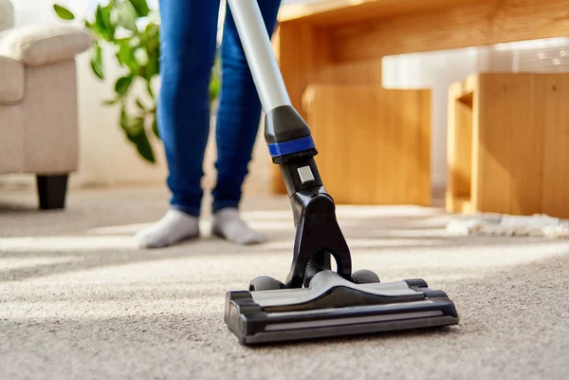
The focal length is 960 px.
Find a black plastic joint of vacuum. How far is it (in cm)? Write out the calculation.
Position in the image: (297, 160)
Opposite edges: (278, 107), (304, 189)
Size in the image = √((304 - 278)² + (189 - 107)²) = 86 px
Real size ≈ 11.3 cm
Depth = focal length · real size / size in the image = 960 · 11.3 / 86 = 126.1 cm
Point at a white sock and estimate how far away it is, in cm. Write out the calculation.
Position in the image: (169, 230)
Opposite edges: (137, 241), (198, 220)
Size in the image = √((198 - 137)² + (241 - 220)²) = 65 px
Real size ≈ 11.8 cm
Depth = focal length · real size / size in the image = 960 · 11.8 / 65 = 174.3 cm
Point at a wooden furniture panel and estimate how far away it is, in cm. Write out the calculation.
Position in the image: (372, 142)
Opposite edges: (310, 85), (430, 198)
Size in the image = √((430 - 310)² + (198 - 85)²) = 165 px
Real size ≈ 39.8 cm
Depth = focal length · real size / size in the image = 960 · 39.8 / 165 = 231.6 cm
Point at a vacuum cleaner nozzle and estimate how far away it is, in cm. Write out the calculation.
Position in the image: (335, 309)
Opposite edges: (225, 316), (452, 303)
Size in the image = √((452 - 225)² + (316 - 303)²) = 227 px
Real size ≈ 28.5 cm
Depth = focal length · real size / size in the image = 960 · 28.5 / 227 = 120.5 cm
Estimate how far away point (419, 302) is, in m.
1.211
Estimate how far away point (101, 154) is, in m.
3.021
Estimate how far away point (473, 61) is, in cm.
282.6
